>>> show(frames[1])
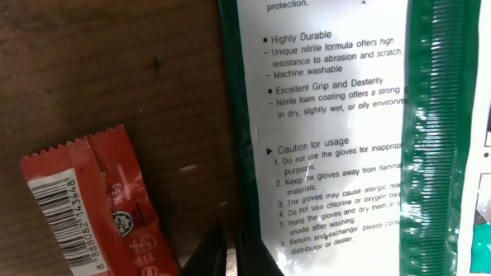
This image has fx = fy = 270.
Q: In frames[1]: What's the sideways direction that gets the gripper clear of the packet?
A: right
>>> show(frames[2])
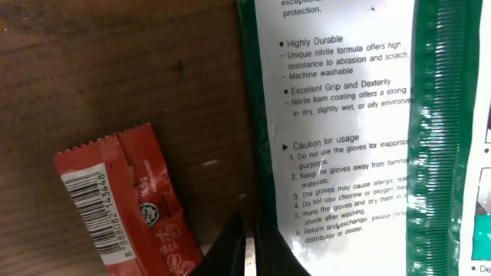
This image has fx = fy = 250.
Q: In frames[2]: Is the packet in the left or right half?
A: left
